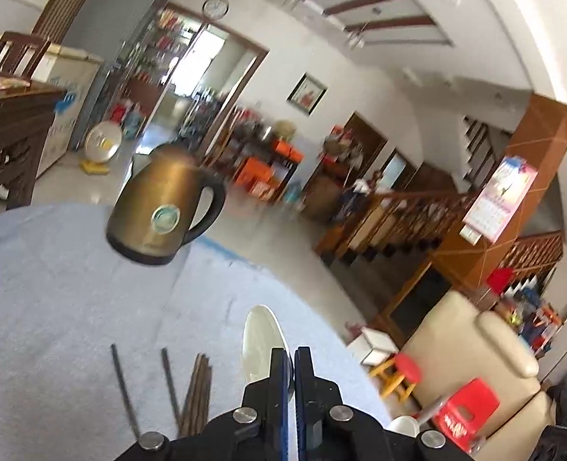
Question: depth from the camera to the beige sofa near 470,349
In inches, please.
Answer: 56.0 in.

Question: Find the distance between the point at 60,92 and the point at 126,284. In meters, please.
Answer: 1.624 m

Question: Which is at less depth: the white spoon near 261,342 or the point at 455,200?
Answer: the white spoon near 261,342

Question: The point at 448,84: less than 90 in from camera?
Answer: No.

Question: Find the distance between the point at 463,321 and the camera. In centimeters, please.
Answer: Maybe 154.6 cm.

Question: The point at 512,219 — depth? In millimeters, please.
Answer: Roughly 1738 mm from the viewpoint.

